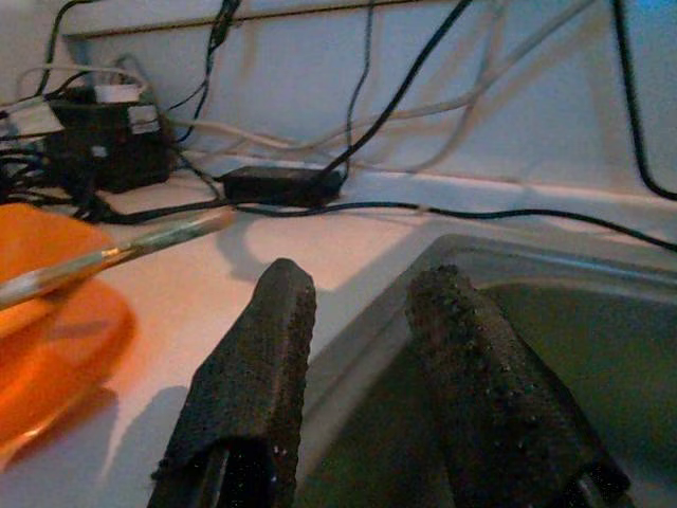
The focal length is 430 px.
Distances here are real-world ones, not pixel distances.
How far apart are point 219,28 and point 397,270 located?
0.294m

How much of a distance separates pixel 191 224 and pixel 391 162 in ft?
1.081

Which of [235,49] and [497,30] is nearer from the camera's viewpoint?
[497,30]

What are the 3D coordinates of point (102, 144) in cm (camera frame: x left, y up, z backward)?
(29.1, 12.6, -52.3)

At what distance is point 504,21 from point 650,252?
0.215 m

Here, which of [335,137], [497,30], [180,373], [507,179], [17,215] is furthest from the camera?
[335,137]

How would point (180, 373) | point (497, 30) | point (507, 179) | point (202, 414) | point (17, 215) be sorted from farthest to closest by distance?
point (507, 179)
point (497, 30)
point (17, 215)
point (180, 373)
point (202, 414)

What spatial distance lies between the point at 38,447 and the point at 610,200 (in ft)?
1.349

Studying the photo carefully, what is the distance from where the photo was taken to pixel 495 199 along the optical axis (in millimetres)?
398

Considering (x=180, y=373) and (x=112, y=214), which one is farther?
(x=112, y=214)

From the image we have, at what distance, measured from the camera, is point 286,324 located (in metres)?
0.076

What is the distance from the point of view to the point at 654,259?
0.321 meters

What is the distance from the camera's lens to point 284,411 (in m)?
0.063

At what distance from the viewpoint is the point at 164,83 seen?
580mm

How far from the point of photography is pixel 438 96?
38.6 cm

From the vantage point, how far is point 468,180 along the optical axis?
40.9 cm

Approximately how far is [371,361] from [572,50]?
0.278 m

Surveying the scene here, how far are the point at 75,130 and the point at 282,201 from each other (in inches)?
11.42

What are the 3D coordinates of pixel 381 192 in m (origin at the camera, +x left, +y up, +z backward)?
(-0.047, 0.058, -0.452)

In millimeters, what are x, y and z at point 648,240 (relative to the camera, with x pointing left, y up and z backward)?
(-249, 4, -334)

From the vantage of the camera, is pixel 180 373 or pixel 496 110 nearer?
pixel 180 373

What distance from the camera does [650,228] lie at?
1.100 feet

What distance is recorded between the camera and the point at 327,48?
0.425 meters
